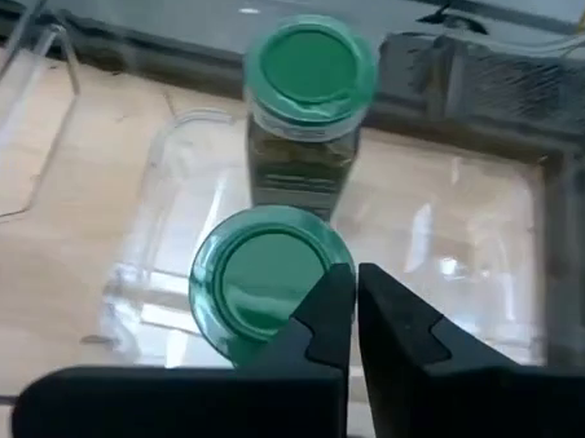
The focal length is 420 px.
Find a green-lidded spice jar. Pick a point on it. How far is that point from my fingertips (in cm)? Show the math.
Where the fingertips would meet: at (351, 279), depth ~ 10.9 cm
Green-lidded spice jar: at (307, 65), depth ~ 14.1 cm
Ahead = object depth - fingertip depth = 14.1 - 10.9 = 3.2 cm
Right of the fingertips ~ -1.2 cm
Down from the fingertips ~ -6.7 cm
Distance = sqrt(ahead**2 + right**2 + down**2) = sqrt(3.2**2 + (-1.2)**2 + (-6.7)**2) = 7.5 cm
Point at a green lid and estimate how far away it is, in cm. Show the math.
Position in the image: (271, 251)
Opposite edges: (198, 323), (318, 220)
Size in the image = sqrt((318 - 198)**2 + (323 - 220)**2) = 158 px
True size ~ 4.2 cm
Distance = focal length * true size / size in the image = 420 * 4.2 / 158 = 11.2 cm
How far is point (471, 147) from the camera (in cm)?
26.2
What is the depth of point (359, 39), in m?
0.146
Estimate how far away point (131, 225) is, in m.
0.229
